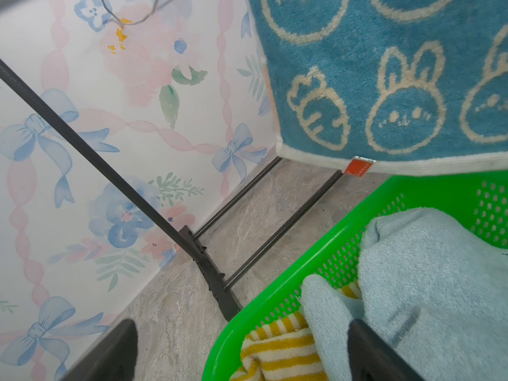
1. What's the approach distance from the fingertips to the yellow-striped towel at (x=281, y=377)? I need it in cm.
7.7
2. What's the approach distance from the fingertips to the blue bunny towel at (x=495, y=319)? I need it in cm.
5.2
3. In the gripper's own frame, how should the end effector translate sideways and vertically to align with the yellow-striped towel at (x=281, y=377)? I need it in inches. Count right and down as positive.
(1.3, 7.0)
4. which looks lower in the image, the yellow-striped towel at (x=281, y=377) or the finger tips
the yellow-striped towel at (x=281, y=377)
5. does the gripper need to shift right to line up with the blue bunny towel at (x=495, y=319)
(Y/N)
Y
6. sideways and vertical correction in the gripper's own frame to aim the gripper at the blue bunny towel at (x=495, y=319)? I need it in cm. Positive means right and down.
(16.9, 6.5)
